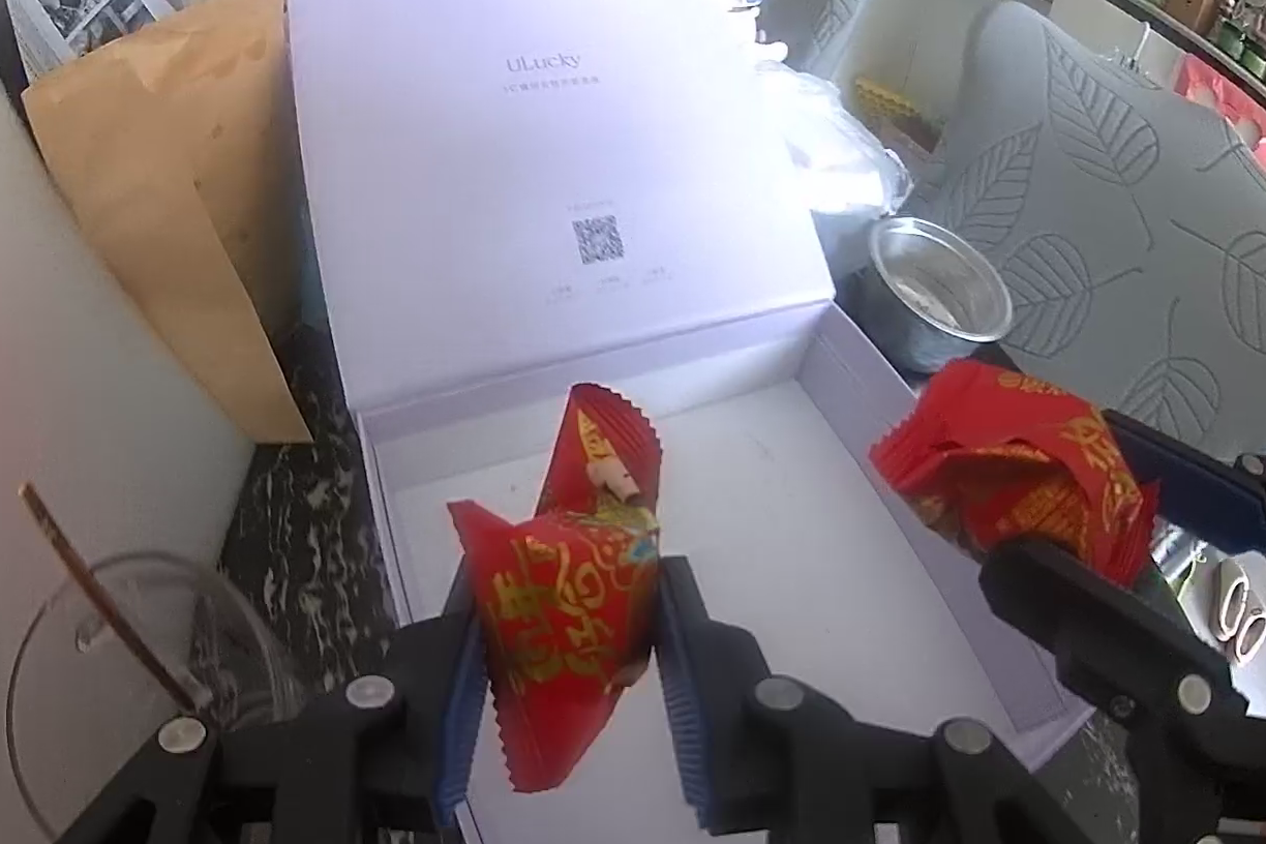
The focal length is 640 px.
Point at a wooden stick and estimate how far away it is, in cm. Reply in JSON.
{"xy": [71, 559], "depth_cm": 12.1}
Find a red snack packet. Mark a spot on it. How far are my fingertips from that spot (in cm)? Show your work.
Where the fingertips would meet: at (575, 567), depth ≈ 13.1 cm
Red snack packet: at (560, 582), depth ≈ 9.3 cm
Ahead = object depth - fingertip depth = 9.3 - 13.1 = -3.8 cm
Right of the fingertips ≈ -0.2 cm
Down from the fingertips ≈ -0.8 cm
Straight-line distance = √(ahead² + right² + down²) = √((-3.8)² + (-0.2)² + (-0.8)²) = 3.9 cm
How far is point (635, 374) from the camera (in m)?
0.270
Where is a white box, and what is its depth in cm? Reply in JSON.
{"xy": [445, 185], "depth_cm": 24.1}
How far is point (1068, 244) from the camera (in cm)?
37.7
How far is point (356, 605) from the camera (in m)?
0.238
